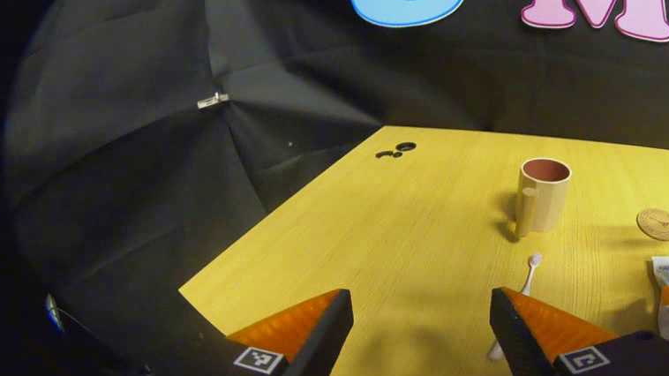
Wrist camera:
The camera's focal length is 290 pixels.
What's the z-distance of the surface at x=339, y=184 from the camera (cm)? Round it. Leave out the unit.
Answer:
61
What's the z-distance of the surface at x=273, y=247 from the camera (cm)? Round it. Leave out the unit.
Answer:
47
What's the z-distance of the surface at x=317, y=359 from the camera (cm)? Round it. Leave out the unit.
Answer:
9
